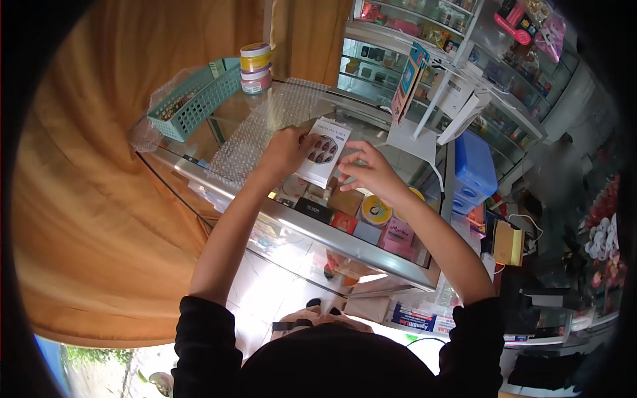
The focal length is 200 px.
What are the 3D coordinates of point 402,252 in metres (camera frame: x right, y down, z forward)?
(0.181, 0.084, 0.434)

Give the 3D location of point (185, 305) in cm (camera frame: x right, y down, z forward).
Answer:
(-19.6, 12.8, 22.0)

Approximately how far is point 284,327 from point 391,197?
38.1cm

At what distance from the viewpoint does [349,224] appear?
0.507 m

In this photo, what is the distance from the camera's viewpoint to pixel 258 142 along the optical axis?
1.250 ft

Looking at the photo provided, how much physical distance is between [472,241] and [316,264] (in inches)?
38.99

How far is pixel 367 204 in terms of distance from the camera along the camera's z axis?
1.711ft

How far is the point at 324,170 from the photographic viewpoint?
1.093 feet

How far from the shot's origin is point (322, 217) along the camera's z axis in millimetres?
512

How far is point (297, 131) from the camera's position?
31.3 cm

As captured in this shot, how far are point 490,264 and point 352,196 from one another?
1.694ft

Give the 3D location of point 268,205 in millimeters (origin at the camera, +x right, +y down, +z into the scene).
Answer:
(-94, -16, 346)

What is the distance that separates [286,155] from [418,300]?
43.4 centimetres

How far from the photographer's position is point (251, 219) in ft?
0.885

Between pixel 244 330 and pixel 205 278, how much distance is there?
1158 mm

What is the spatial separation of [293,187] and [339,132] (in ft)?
0.832

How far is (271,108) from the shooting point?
0.425 meters

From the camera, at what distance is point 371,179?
278mm
